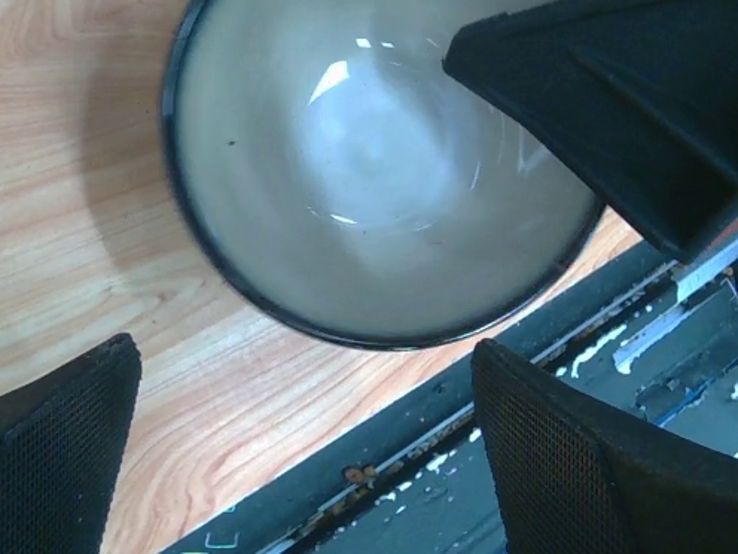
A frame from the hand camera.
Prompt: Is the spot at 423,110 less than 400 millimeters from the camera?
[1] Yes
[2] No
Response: 1

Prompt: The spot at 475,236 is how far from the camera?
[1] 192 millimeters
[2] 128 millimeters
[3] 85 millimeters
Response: 1

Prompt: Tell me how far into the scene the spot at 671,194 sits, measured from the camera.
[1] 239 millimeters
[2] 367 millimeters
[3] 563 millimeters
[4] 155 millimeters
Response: 4

